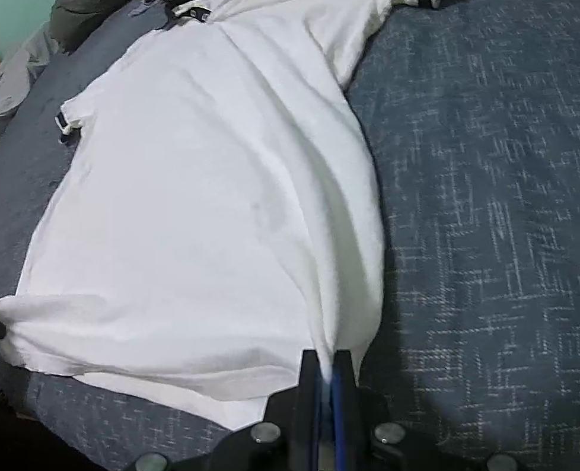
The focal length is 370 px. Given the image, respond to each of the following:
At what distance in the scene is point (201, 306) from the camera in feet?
0.61

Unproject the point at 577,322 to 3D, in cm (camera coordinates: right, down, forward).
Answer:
(11.3, 3.2, 10.7)

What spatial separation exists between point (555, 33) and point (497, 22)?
0.05 m

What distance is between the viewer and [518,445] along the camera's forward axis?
3.81 inches

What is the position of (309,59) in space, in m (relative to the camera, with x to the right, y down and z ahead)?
(0.013, -0.141, 0.267)

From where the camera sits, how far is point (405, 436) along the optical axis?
0.230ft

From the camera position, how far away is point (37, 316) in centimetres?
25.0

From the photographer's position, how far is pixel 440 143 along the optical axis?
18.5 cm

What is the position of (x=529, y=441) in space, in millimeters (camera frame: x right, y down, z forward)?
(87, 74, 95)

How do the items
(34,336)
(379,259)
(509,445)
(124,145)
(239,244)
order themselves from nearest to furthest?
(509,445), (379,259), (239,244), (34,336), (124,145)

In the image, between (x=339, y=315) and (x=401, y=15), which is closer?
(x=339, y=315)

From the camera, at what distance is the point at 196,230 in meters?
0.22

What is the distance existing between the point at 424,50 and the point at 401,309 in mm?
199

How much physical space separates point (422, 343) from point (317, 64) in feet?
0.71

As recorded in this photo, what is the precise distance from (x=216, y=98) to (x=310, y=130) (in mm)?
121

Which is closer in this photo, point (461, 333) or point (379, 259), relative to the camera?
point (461, 333)

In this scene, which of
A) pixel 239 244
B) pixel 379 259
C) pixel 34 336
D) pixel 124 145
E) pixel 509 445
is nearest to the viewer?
pixel 509 445

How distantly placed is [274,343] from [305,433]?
77 millimetres

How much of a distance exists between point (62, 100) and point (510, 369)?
87.4 centimetres

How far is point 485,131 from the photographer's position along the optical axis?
0.574 feet

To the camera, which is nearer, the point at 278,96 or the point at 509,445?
the point at 509,445

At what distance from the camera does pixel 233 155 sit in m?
0.24

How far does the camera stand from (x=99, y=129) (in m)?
0.40
